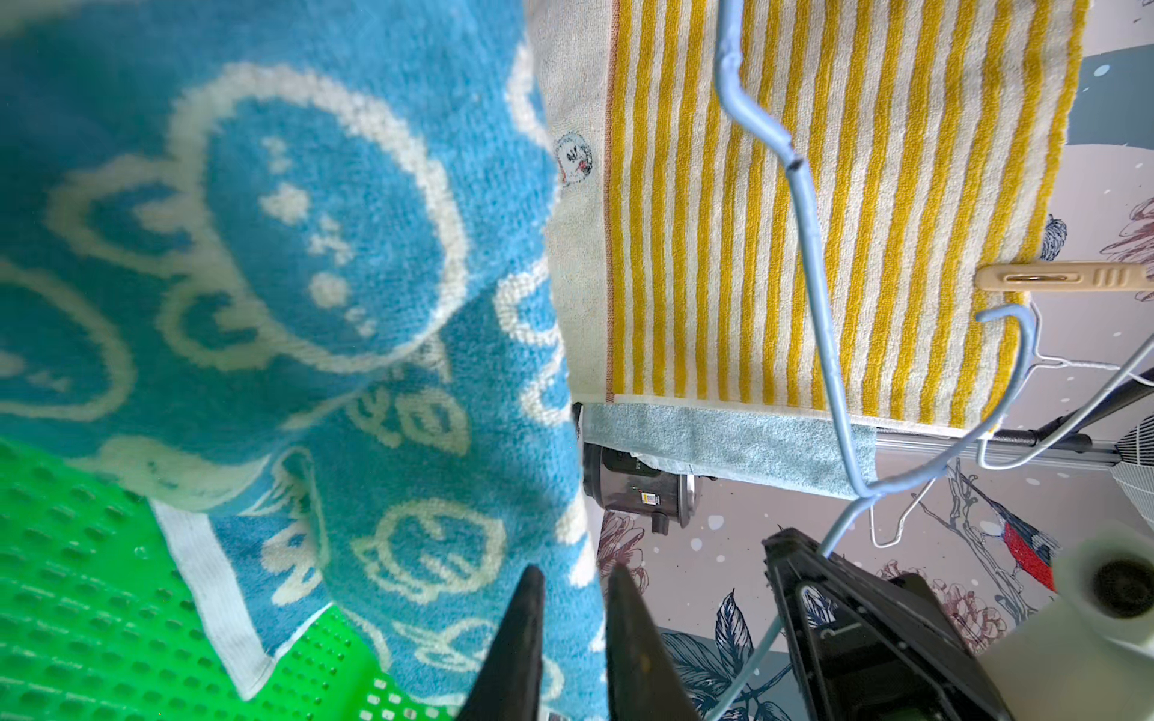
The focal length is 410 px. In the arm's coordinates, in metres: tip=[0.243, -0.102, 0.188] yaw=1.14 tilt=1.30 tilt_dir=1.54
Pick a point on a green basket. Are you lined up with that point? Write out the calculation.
Green basket: at (106, 652)
Spot straight below the gripper: (110, 493)
Error right in the picture ≈ -0.004 m
Error up in the picture ≈ -0.054 m
Picture right, in the arm's axes = (cos(yaw), sin(yaw)) = (cos(1.14), sin(1.14)) = (0.418, 0.909)
Picture up, in the arm's axes = (-sin(yaw), cos(yaw)) = (-0.909, 0.418)
Move = error right × picture right + error up × picture up = -0.004 × (0.418, 0.909) + (-0.054) × (-0.909, 0.418) = (0.047, -0.026) m
New position = tip + move = (0.243, -0.102) + (0.047, -0.026) = (0.290, -0.128) m
Length of the move = √(0.047² + (-0.026)²) = 0.054 m
Lined up (within 0.02 m)? 0.054 ≥ 0.02, so no
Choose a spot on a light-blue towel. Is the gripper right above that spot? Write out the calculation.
Light-blue towel: at (210, 253)
Spot straight below the gripper: (110, 493)
Error right in the picture ≈ -0.036 m (measured parallel to the ground, though from here the point appears right of the landing spot)
Error up in the picture ≈ 0.068 m
Picture right, in the arm's axes = (cos(yaw), sin(yaw)) = (cos(1.14), sin(1.14)) = (0.418, 0.909)
Picture up, in the arm's axes = (-sin(yaw), cos(yaw)) = (-0.909, 0.418)
Move = error right × picture right + error up × picture up = -0.036 × (0.418, 0.909) + 0.068 × (-0.909, 0.418) = (-0.077, -0.004) m
New position = tip + move = (0.243, -0.102) + (-0.077, -0.004) = (0.166, -0.106) m
Length of the move = √((-0.077)² + (-0.004)²) = 0.077 m
Lined up (within 0.02 m)? 0.077 ≥ 0.02, so no
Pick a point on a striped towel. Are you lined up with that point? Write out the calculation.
Striped towel: at (919, 98)
Spot straight below the gripper: (110, 493)
Error right in the picture ≈ 0.188 m
Error up in the picture ≈ 0.167 m
Picture right, in the arm's axes = (cos(yaw), sin(yaw)) = (cos(1.14), sin(1.14)) = (0.418, 0.909)
Picture up, in the arm's axes = (-sin(yaw), cos(yaw)) = (-0.909, 0.418)
Move = error right × picture right + error up × picture up = 0.188 × (0.418, 0.909) + 0.167 × (-0.909, 0.418) = (-0.073, 0.241) m
New position = tip + move = (0.243, -0.102) + (-0.073, 0.241) = (0.170, 0.139) m
Length of the move = √((-0.073)² + 0.241²) = 0.252 m
Lined up (within 0.02 m)? 0.252 ≥ 0.02, so no
